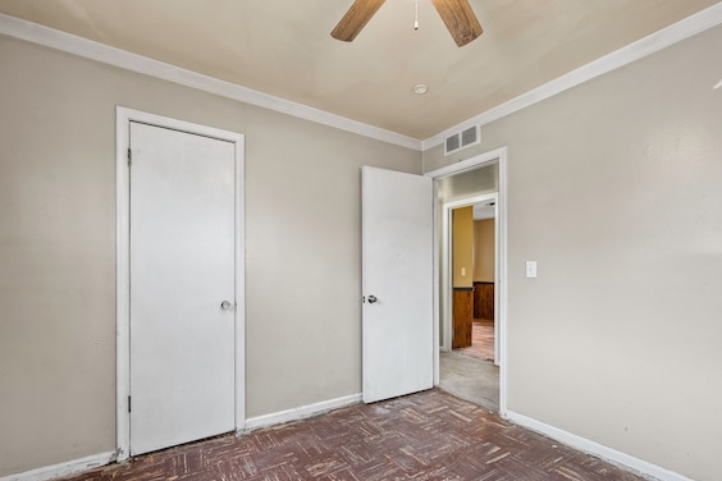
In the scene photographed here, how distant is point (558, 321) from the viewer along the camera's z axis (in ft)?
8.03

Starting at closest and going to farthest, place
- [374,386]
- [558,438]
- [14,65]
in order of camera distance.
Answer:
1. [14,65]
2. [558,438]
3. [374,386]

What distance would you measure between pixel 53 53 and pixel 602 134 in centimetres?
340

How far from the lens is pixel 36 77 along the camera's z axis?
2069 mm

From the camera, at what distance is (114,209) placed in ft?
7.30

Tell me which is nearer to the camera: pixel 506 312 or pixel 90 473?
pixel 90 473

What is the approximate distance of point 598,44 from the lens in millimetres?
2101

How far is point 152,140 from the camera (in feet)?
7.75

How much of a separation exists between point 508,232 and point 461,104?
1114mm

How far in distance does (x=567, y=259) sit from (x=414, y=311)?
1.44 metres

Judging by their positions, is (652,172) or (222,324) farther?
(222,324)

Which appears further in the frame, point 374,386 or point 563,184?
point 374,386

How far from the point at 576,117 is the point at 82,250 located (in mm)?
3307

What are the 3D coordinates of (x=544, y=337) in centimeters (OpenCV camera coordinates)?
(136, 72, 253)

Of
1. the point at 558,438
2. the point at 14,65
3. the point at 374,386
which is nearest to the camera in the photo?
the point at 14,65

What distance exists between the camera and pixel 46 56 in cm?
210

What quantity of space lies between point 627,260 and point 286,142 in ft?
8.38

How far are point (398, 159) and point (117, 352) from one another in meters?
2.80

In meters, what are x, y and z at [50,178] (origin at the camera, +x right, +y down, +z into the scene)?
(-1.80, -0.36, 2.07)

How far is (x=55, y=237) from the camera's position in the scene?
2.07 m

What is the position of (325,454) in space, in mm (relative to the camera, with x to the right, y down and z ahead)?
(-230, 1418, 2261)

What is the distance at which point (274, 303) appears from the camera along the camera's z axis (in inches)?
109

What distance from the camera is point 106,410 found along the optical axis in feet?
7.03
